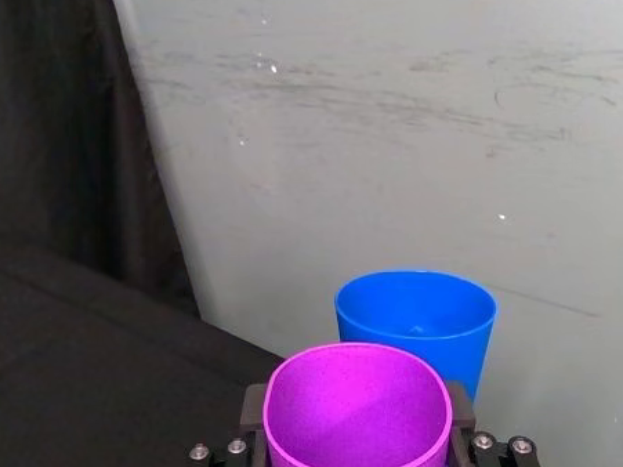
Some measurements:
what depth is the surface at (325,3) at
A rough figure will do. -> 62cm
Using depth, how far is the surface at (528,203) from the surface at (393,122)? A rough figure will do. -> 18cm
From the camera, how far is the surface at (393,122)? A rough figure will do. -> 63cm
